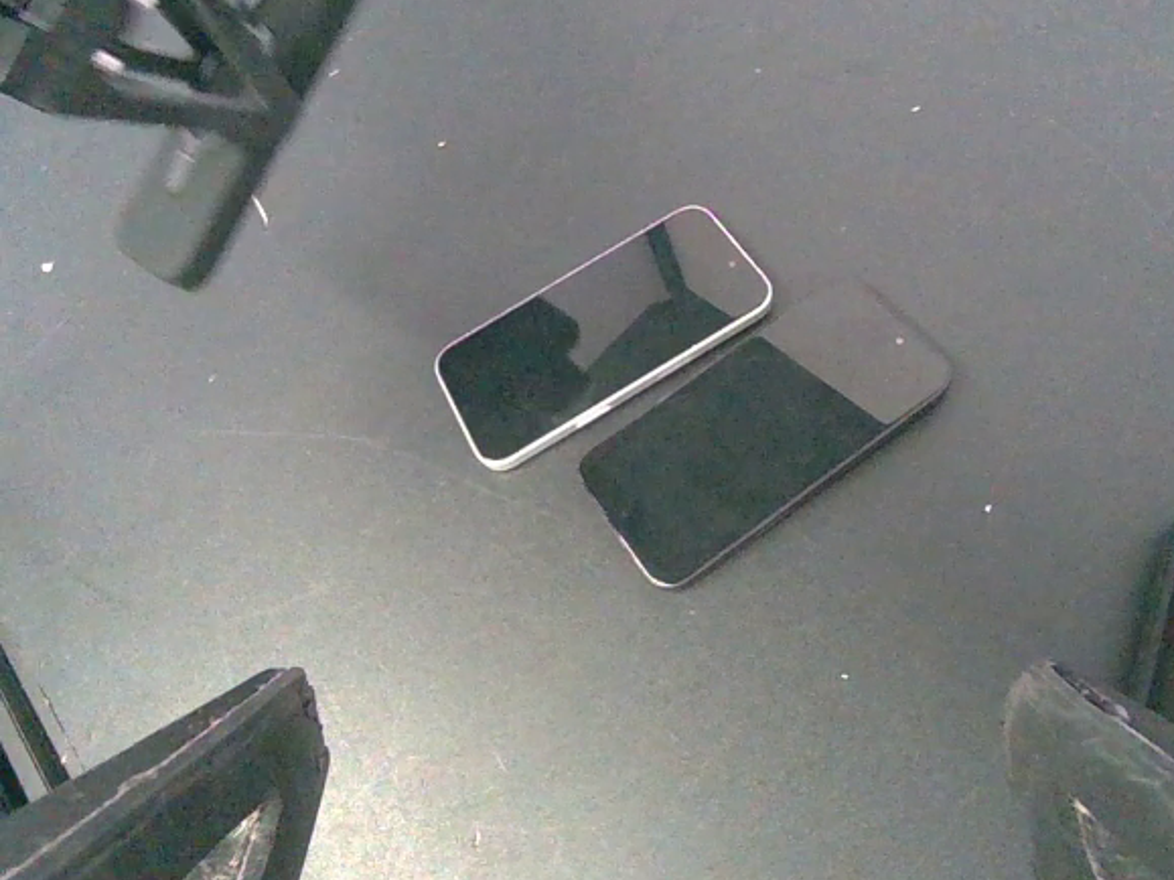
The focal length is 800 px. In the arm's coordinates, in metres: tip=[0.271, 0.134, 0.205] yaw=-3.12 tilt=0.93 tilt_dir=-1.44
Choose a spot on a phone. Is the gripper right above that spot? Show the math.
Phone: at (678, 288)
Spot straight below the gripper: (745, 791)
Error right in the picture ≈ -0.019 m
Error up in the picture ≈ 0.204 m
Picture right, in the arm's axes = (cos(yaw), sin(yaw)) = (cos(-3.12), sin(-3.12)) = (-1.000, -0.022)
Picture up, in the arm's axes = (-sin(yaw), cos(yaw)) = (0.022, -1.000)
Move = error right * picture right + error up * picture up = -0.019 * (-1.000, -0.022) + 0.204 * (0.022, -1.000) = (0.023, -0.204) m
Goal = tip + move = (0.271, 0.134) + (0.023, -0.204) = (0.294, -0.070) m
Length of the move = sqrt(0.023^2 + (-0.204)^2) = 0.205 m
Lined up (within 0.02 m)? 0.205 >= 0.02, so no
